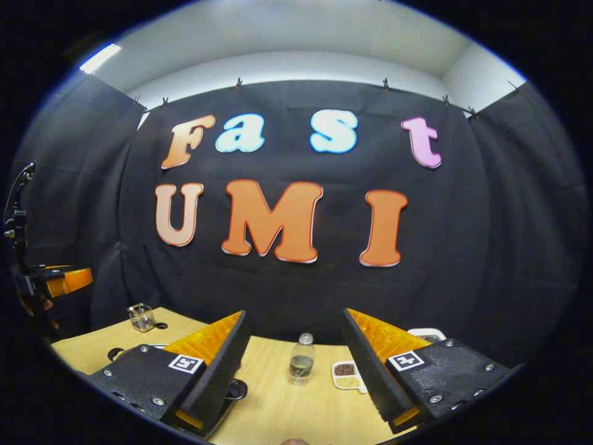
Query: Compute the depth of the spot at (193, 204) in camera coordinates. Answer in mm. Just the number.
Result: 674
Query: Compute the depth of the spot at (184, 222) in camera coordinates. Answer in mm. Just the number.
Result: 684
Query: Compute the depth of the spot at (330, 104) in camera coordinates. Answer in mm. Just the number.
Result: 617
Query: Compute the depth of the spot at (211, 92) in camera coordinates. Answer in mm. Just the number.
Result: 719
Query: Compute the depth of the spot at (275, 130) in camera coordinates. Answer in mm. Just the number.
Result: 633
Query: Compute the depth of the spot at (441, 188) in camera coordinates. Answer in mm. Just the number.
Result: 547
